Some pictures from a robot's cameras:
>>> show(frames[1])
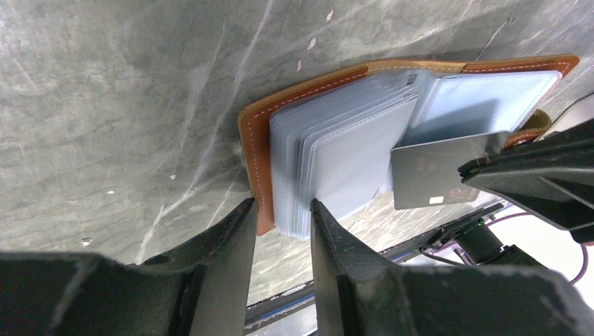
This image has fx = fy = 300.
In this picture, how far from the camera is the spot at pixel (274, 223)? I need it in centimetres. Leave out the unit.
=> 18.4
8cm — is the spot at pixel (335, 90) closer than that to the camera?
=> Nope.
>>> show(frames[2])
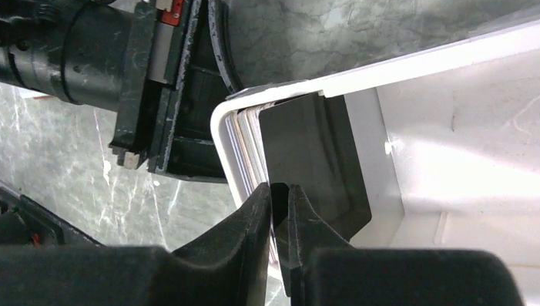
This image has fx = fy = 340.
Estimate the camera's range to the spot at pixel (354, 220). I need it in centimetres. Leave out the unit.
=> 16.2
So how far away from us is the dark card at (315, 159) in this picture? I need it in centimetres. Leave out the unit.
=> 14.5
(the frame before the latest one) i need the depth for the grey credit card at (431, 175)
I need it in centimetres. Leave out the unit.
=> 18.0
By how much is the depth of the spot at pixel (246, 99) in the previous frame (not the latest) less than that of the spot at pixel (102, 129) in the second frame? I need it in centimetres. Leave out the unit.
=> 24.1
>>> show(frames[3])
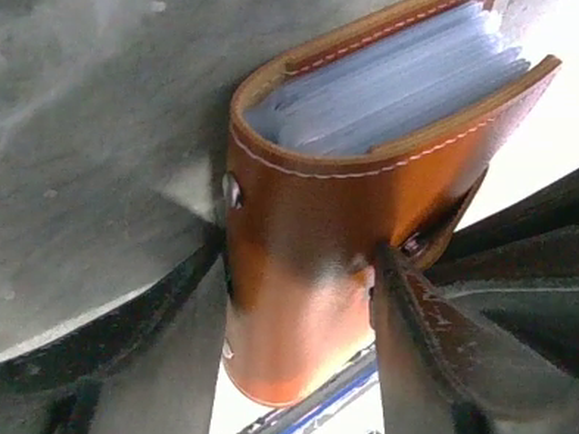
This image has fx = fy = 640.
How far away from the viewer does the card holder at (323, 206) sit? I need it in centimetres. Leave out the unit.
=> 11.7
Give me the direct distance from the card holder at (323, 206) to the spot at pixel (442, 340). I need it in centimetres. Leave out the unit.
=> 3.7
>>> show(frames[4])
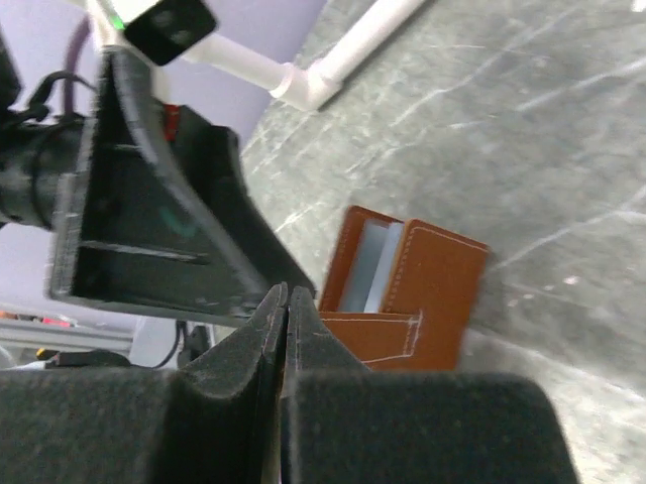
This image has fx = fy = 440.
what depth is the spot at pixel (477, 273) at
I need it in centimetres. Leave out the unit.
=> 23.7
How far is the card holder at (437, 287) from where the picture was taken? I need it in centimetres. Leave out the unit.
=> 22.5
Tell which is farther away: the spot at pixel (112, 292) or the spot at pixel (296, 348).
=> spot at pixel (112, 292)
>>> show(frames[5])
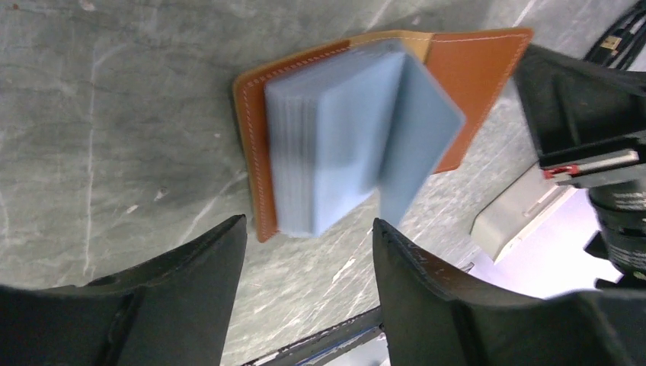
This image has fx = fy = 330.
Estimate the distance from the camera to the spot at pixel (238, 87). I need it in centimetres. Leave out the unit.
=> 12.1
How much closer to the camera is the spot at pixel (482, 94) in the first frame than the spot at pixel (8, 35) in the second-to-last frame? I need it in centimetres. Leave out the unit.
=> 28.3
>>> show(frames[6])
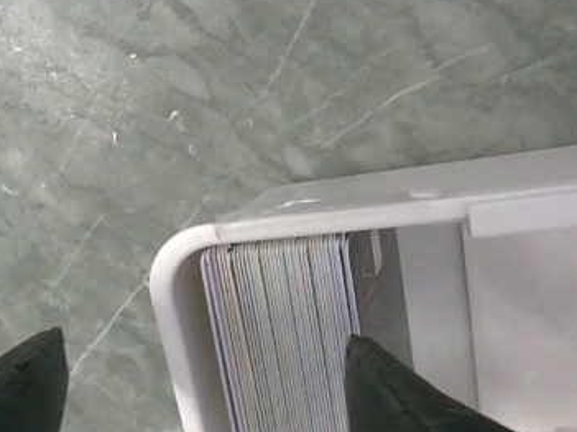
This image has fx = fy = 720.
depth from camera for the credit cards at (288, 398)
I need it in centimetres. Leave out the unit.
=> 16.3
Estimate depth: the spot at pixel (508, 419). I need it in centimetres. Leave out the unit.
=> 21.5
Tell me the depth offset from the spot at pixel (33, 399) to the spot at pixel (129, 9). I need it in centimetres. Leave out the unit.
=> 8.4
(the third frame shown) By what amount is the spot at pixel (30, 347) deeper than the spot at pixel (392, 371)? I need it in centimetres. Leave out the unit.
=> 3.0
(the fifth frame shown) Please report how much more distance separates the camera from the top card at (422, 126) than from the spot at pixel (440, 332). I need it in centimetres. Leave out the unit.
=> 8.7
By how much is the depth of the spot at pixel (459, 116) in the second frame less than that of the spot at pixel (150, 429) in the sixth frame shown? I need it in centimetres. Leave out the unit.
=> 8.1
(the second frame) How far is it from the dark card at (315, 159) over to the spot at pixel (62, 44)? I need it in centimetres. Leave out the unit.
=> 13.5
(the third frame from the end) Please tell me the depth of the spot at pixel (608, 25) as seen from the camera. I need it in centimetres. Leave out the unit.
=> 21.7
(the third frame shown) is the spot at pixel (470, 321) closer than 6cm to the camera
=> Nope.
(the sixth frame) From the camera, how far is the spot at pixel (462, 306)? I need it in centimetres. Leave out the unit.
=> 20.8
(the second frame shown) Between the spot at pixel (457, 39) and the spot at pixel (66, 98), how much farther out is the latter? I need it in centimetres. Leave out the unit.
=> 3.5
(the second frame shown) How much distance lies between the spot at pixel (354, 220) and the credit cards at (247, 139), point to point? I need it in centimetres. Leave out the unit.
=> 6.6
